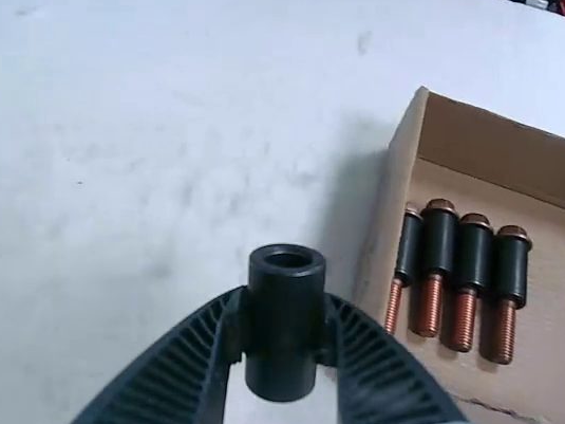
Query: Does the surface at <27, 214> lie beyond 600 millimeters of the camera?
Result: no
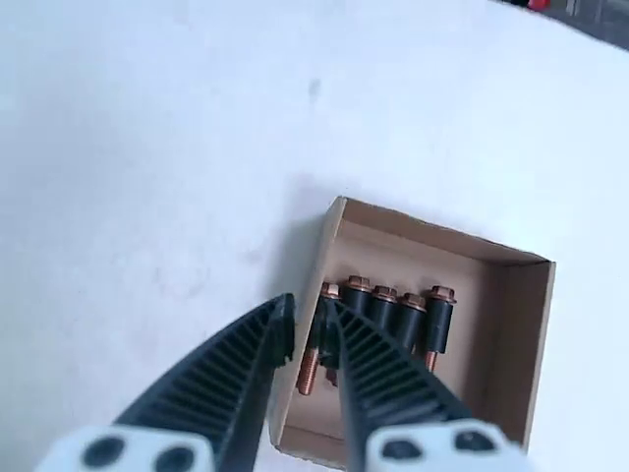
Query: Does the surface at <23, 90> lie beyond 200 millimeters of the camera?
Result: yes
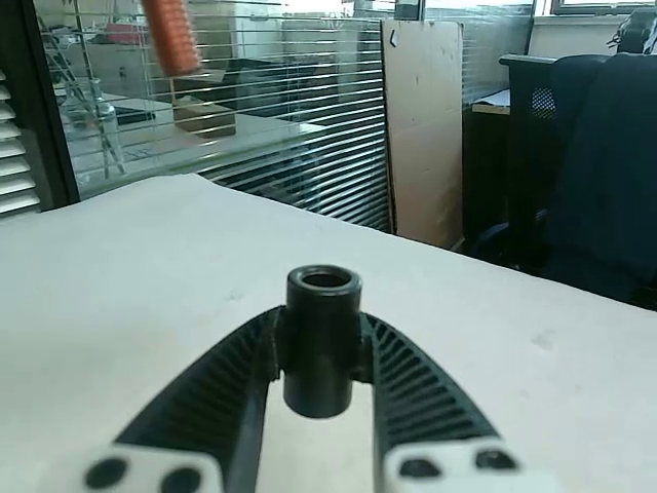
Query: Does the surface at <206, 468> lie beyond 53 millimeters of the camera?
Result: yes
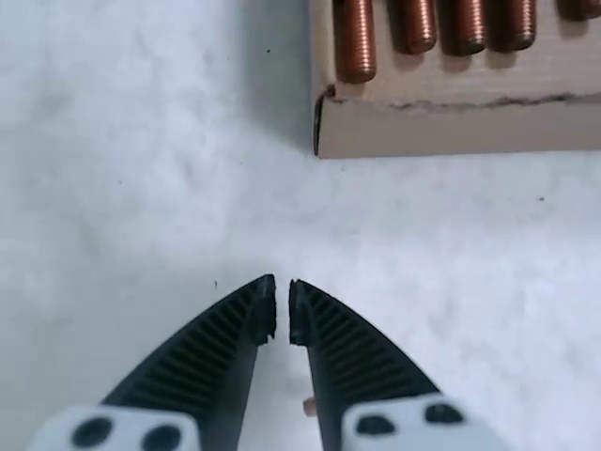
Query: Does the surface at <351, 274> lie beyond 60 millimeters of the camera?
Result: yes
